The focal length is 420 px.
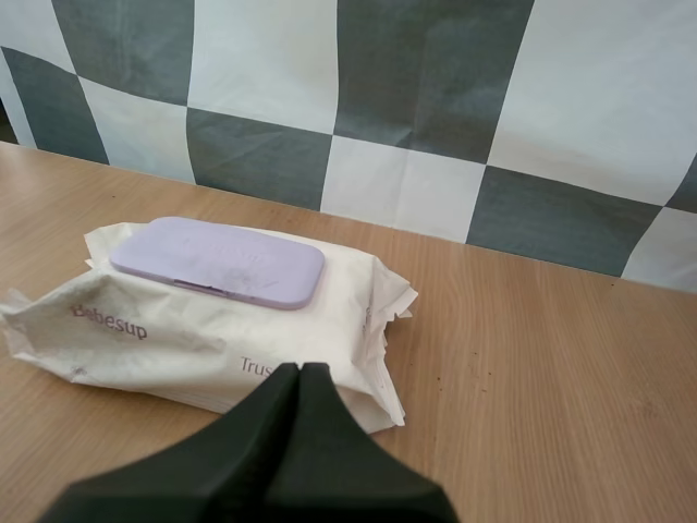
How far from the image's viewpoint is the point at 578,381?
0.29 metres

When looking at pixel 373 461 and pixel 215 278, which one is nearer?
pixel 373 461

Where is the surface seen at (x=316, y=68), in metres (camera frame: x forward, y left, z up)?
(0.400, 0.033, 0.189)

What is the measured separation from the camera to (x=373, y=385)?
21.4 centimetres

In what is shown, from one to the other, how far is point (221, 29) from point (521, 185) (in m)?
0.33

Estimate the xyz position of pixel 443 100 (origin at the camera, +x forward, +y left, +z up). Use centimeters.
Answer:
(38.2, -8.4, 15.0)

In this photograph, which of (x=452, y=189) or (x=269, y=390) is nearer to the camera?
(x=269, y=390)

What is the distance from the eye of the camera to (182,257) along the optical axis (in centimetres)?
23.0

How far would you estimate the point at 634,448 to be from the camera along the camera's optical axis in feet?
0.82

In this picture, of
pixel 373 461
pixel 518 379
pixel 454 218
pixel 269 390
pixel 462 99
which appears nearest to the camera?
pixel 373 461

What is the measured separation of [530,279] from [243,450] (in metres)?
0.38

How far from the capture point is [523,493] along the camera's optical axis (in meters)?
0.22

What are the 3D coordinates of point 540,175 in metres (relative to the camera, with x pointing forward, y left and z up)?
(0.390, -0.176, 0.084)

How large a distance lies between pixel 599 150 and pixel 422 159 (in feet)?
0.51

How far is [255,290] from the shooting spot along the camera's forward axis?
216 millimetres

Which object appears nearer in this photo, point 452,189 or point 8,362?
point 8,362

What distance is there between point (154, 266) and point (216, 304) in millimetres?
41

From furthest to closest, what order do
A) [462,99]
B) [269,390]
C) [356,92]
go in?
1. [356,92]
2. [462,99]
3. [269,390]

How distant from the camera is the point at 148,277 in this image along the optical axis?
0.22 meters

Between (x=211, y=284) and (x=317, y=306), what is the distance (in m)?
0.06

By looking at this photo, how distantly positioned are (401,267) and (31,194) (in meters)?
0.37

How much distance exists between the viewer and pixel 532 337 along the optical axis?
0.33 metres

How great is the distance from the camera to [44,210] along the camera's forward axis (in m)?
0.39
